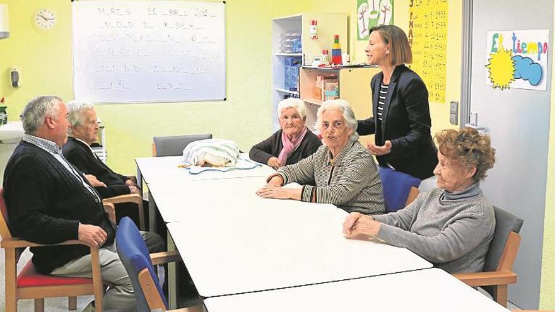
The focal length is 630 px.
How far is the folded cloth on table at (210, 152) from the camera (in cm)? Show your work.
Edge pixels: (182, 152), (239, 152)
True span ≈ 35.1 cm
Span in pixels = 239 − 182 = 57 px
Depth = focal length × true span / span in pixels = 630 × 35.1 / 57 = 387.9 cm
